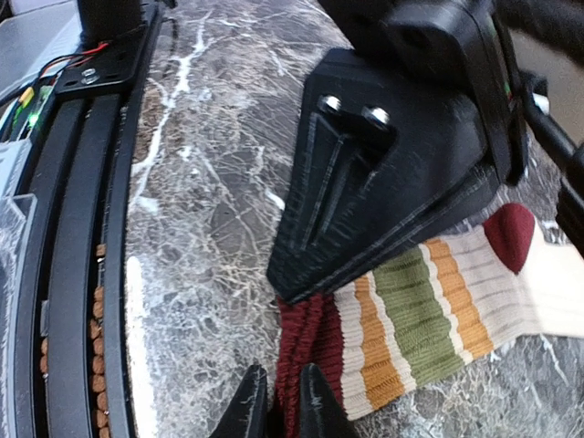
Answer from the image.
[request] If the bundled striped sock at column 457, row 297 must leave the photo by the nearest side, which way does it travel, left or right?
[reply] right
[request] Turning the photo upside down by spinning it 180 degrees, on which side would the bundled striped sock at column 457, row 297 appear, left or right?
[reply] left
